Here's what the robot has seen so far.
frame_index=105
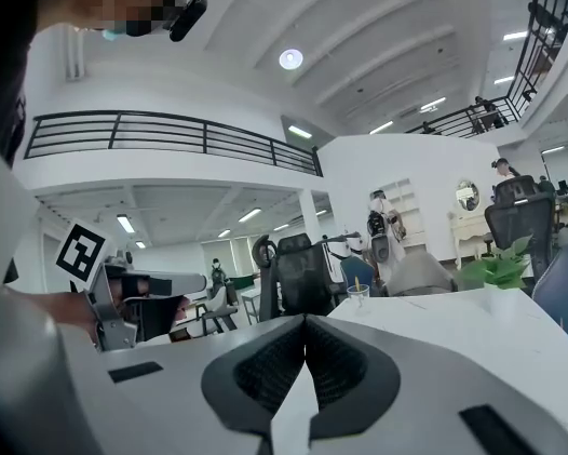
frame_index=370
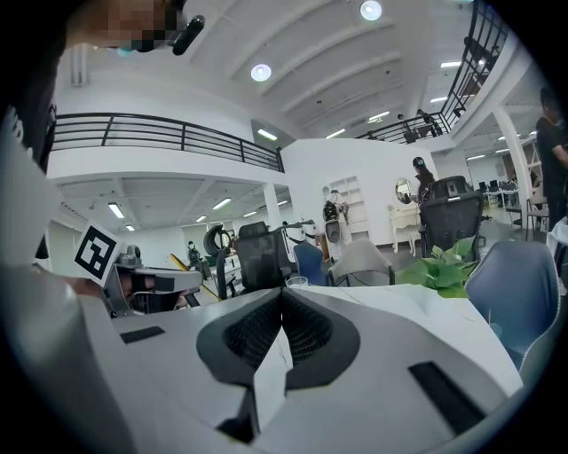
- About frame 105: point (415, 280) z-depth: 93.9 centimeters
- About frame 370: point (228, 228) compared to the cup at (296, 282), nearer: the cup at (296, 282)
